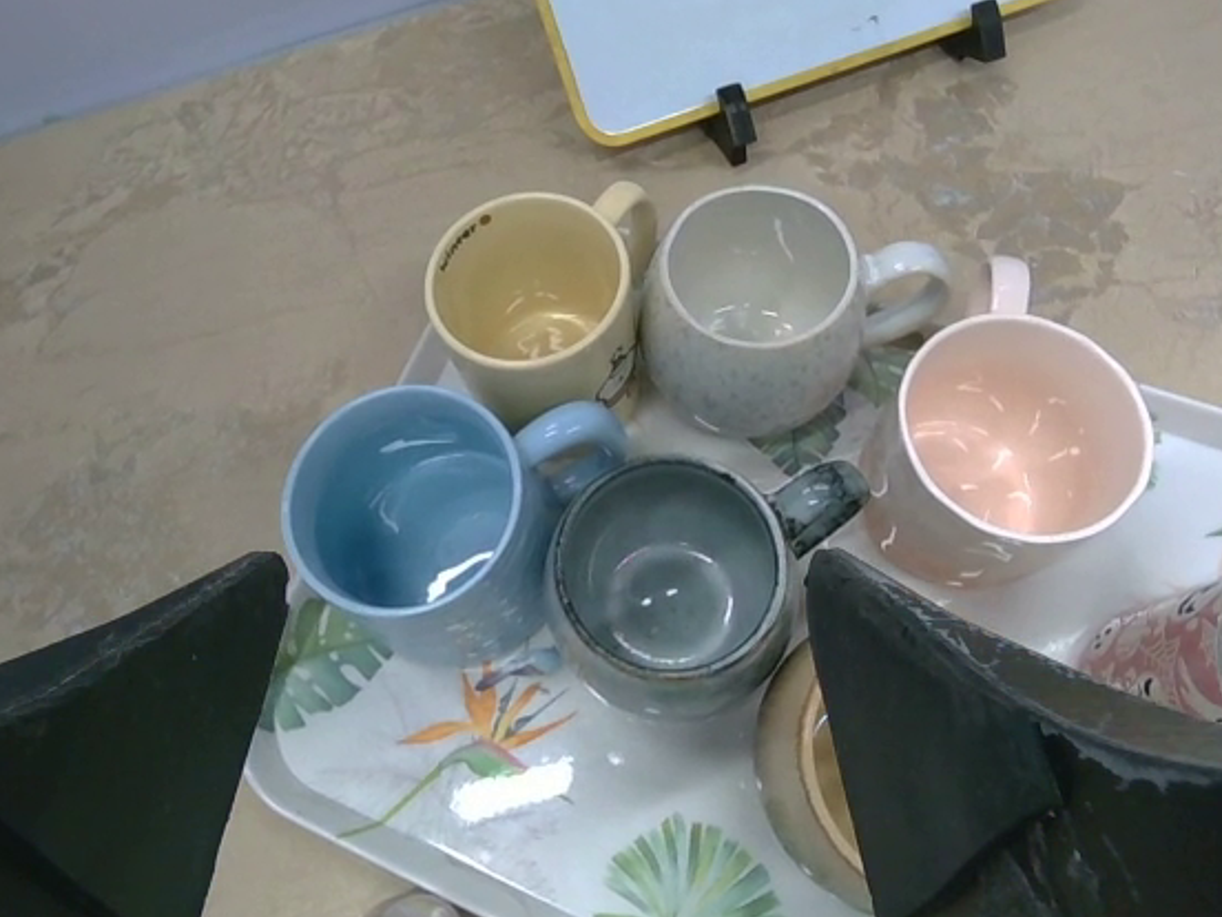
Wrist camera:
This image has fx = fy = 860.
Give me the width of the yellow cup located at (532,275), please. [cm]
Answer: 7.9 cm
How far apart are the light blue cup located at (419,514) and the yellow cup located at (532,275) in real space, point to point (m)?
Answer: 0.118 m
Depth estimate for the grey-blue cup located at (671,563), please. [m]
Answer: 0.366 m
